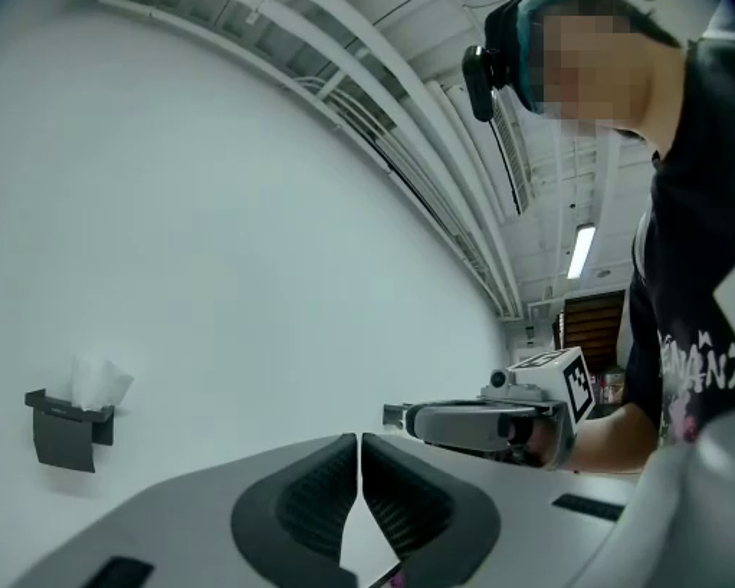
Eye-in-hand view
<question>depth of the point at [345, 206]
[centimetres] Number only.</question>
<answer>107.0</answer>
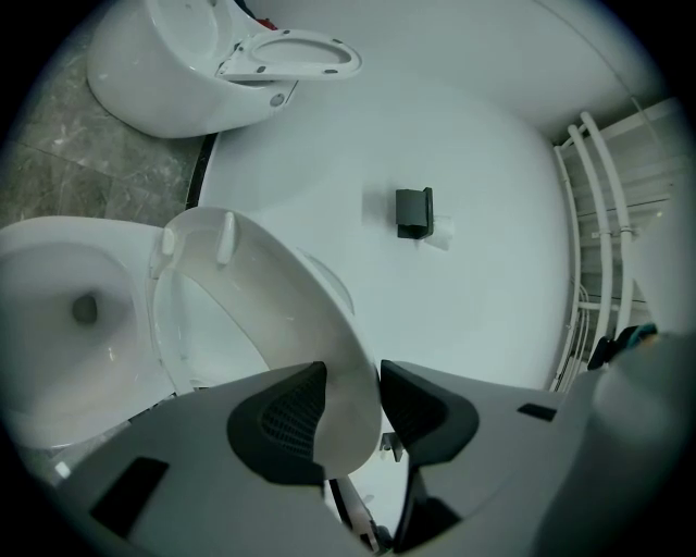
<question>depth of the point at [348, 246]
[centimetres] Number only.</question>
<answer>60.7</answer>
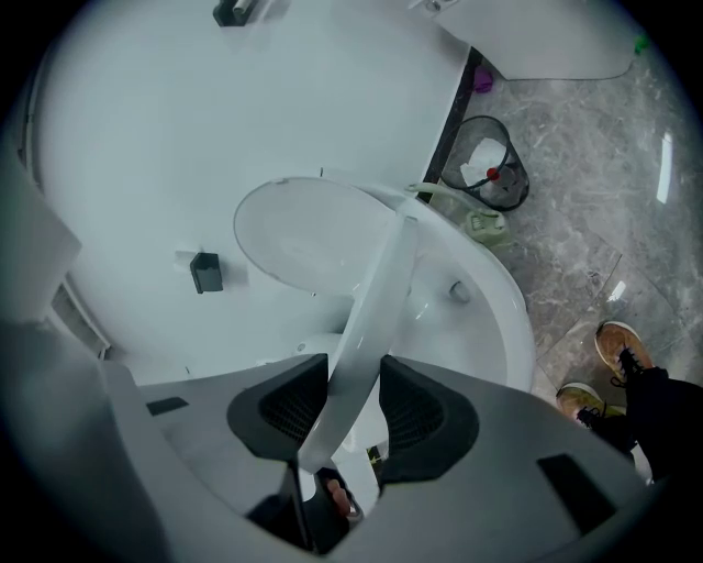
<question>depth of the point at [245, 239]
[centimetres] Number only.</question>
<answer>42.8</answer>
